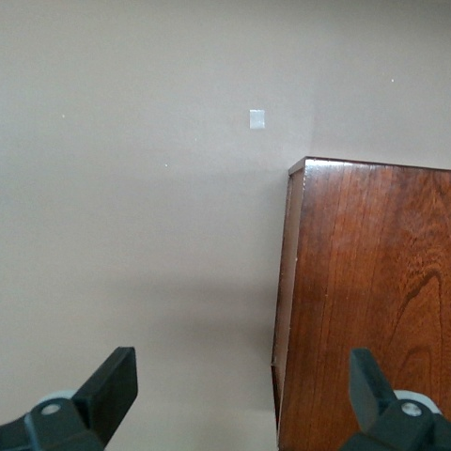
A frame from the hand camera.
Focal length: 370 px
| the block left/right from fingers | Right by 17.1cm. |
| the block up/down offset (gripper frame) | Up by 1.2cm. |
